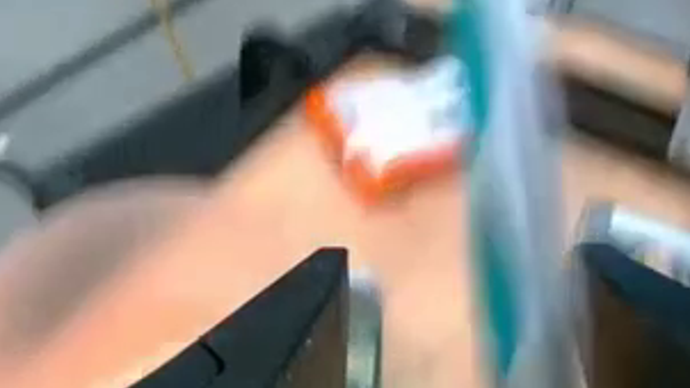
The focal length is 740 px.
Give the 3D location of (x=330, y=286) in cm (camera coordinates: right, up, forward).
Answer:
(-0.2, -1.1, 9.1)

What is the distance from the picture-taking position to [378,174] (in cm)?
53.1

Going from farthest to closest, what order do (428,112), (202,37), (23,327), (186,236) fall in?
(202,37) > (428,112) > (186,236) > (23,327)

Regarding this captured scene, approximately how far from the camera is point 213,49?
213.7 cm

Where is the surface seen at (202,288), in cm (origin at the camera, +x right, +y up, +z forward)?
(-8.6, -5.6, 45.8)

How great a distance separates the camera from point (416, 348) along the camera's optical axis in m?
0.454

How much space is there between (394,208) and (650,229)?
175 millimetres

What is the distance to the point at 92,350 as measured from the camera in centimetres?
43.4

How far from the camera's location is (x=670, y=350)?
7.5 centimetres

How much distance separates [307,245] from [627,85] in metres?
0.343

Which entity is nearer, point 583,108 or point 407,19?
point 583,108

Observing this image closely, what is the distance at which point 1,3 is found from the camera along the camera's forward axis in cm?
224.4

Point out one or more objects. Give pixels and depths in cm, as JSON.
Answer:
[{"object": "pale pink plate", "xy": [85, 302], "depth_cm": 44.1}, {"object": "orange packet", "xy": [391, 128], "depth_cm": 55.6}]

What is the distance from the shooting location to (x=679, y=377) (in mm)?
74

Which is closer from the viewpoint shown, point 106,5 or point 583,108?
point 583,108

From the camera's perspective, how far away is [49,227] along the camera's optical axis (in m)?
0.422

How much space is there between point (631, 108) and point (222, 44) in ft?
5.553

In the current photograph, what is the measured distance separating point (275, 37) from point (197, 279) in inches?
9.74
